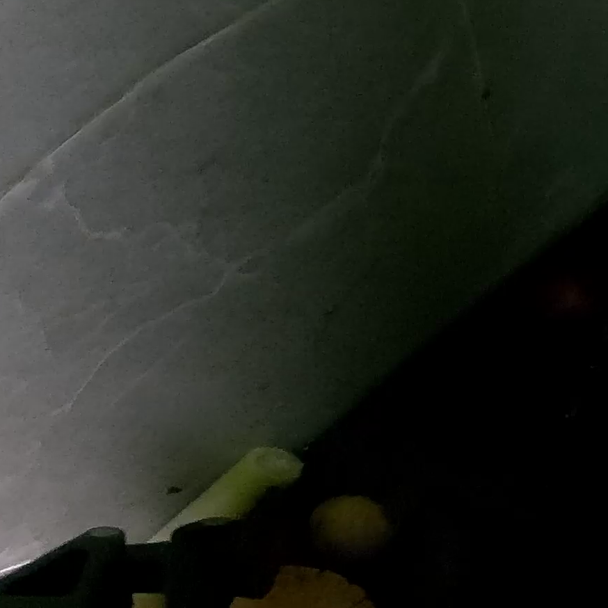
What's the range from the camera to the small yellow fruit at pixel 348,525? 6.1 in
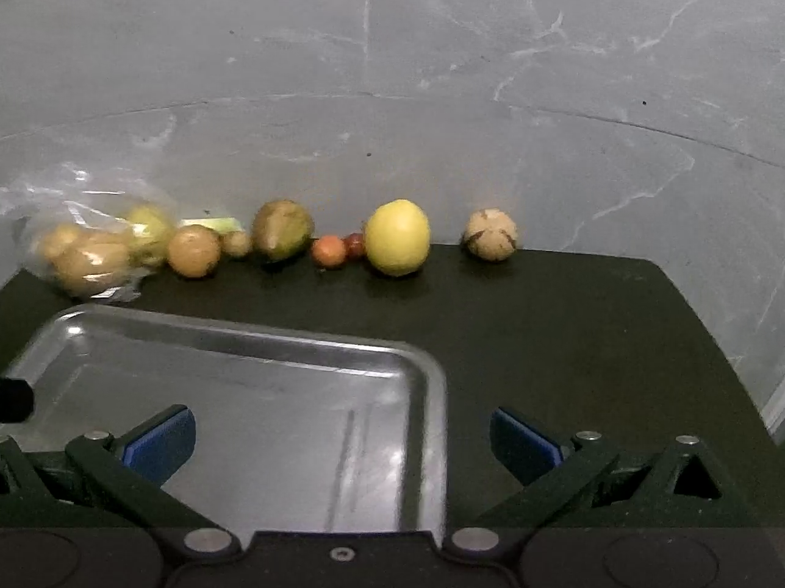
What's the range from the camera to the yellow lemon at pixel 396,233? 14.4 in
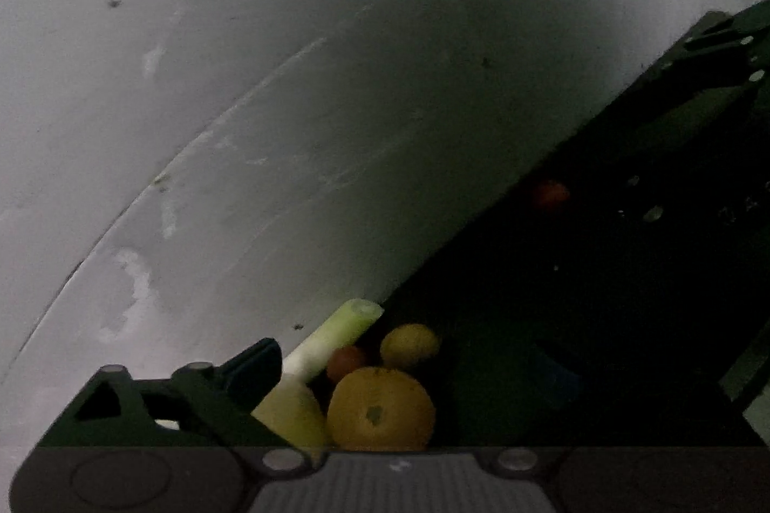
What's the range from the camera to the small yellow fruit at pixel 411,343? 7.4 in
